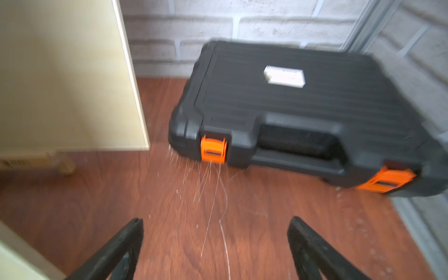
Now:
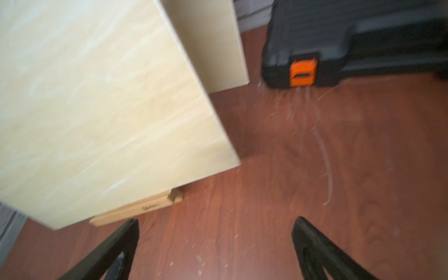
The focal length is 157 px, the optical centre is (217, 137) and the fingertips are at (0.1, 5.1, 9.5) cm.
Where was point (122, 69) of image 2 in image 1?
out of view
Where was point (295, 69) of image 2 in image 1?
[205, 146]
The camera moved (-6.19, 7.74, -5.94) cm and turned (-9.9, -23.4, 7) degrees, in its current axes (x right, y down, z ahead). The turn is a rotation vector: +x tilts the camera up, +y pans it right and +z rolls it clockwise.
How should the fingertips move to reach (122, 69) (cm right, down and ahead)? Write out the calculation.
Match in image 1: out of view, so can't triangulate
Depth ~ 15.2 cm
Right of the camera ~ -9.1 cm
Down from the camera ~ -6.1 cm
From the fingertips = (right, down, depth) - fingertips = (-9.1, -6.1, 15.2) - (0.1, 5.1, 9.5) = (-9.2, -11.2, 5.7) cm
Between the fingers? no
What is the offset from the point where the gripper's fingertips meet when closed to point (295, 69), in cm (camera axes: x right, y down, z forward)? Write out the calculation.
Match in image 1: (205, 146)
Lens distortion: small, but non-square pixels can throw off triangulation
Depth ~ 26.7 cm
Right of the camera ~ 13.5 cm
Down from the camera ~ -10.8 cm
From the fingertips = (right, down, depth) - fingertips = (13.5, -10.8, 26.7) - (0.1, 5.1, 9.5) = (13.4, -15.9, 17.2) cm
Between the fingers? no
